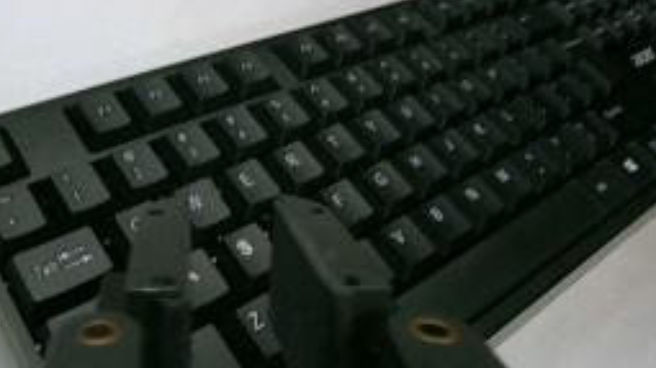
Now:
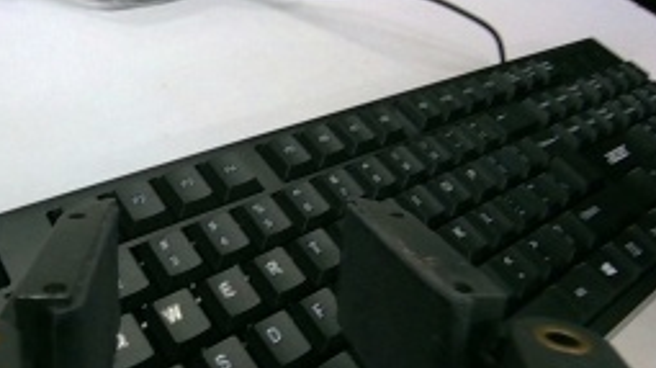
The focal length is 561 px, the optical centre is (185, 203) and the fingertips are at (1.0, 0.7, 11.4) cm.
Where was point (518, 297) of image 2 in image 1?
[536, 195]
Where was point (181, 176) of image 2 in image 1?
[197, 73]
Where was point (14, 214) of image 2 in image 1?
[29, 111]
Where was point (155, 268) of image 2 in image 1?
[174, 160]
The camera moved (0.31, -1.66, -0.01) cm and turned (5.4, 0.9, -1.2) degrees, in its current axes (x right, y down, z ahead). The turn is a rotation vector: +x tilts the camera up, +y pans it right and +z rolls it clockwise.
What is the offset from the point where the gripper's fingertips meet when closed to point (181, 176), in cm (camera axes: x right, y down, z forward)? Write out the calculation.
Same point in image 1: (197, 73)
Lens distortion: small
With the camera's turn undone = (197, 73) rotated by (-5.4, -0.9, 1.2) degrees = (190, 128)
Shift in y = 128 − 176 = -48 px
Pixels from centre = 128 − 203 = -75 px
Depth = (focal length × move down − pixels from centre × move ahead) ÷ shift = (561 × (-1.66) − (-75) × (-0.01)) ÷ (-48) = (-931.26 − 0.75) ÷ (-48) = -932.01 ÷ (-48) = 19.4 cm
Right of the camera = (x − centre x) × depth ÷ focal length = (181 − 185) × 19.4 ÷ 561 = -0.1 cm
Down from the camera = (y − centre y) × depth ÷ focal length = (176 − 203) × 19.4 ÷ 561 = -0.9 cm
Offset = (right, down, depth) − fingertips = (-0.1, -0.9, 19.4) − (1.0, 0.7, 11.4) = (-1.1, -1.6, 8.0) cm
Is that point where the fingertips would close? no
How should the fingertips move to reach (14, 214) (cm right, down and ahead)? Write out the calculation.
Same point in image 1: (29, 111)
Lens distortion: small
With the camera's turn undone = (29, 111) rotated by (-5.4, -0.9, 1.2) degrees = (23, 161)
Shift in y = 161 − 214 = -53 px
Pixels from centre = 161 − 203 = -42 px
Depth = (focal length × move down − pixels from centre × move ahead) ÷ shift = (561 × (-1.66) − (-42) × (-0.01)) ÷ (-53) = (-931.26 − 0.42) ÷ (-53) = -931.68 ÷ (-53) = 17.6 cm
Right of the camera = (x − centre x) × depth ÷ focal length = (14 − 185) × 17.6 ÷ 561 = -5.4 cm
Down from the camera = (y − centre y) × depth ÷ focal length = (214 − 203) × 17.6 ÷ 561 = 0.3 cm
Offset = (right, down, depth) − fingertips = (-5.4, 0.3, 17.6) − (1.0, 0.7, 11.4) = (-6.4, -0.4, 6.2) cm
Is that point where the fingertips would close? no
